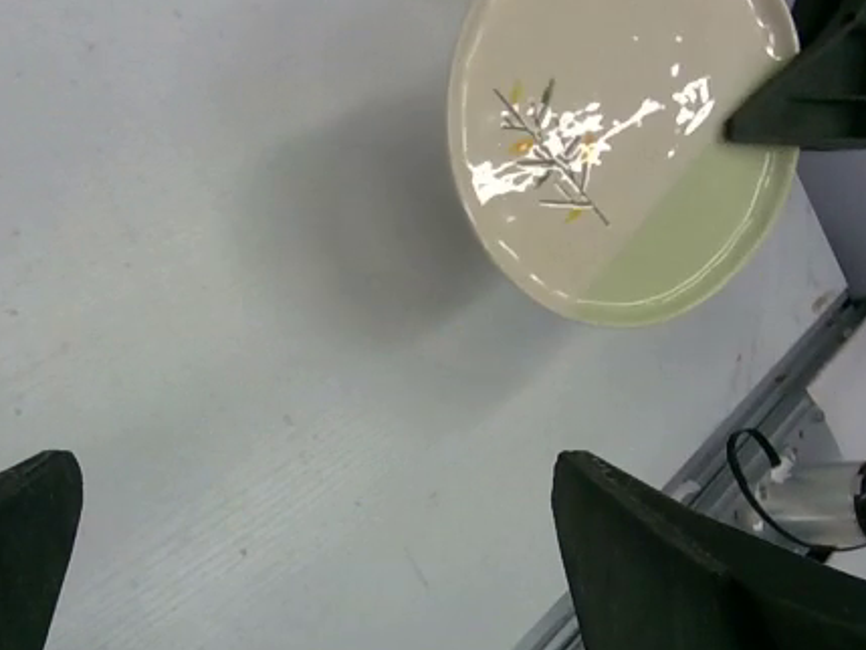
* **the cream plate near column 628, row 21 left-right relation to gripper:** right
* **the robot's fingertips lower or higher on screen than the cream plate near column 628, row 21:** lower
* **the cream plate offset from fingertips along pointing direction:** 0.285 m
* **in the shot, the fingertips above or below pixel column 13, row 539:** above
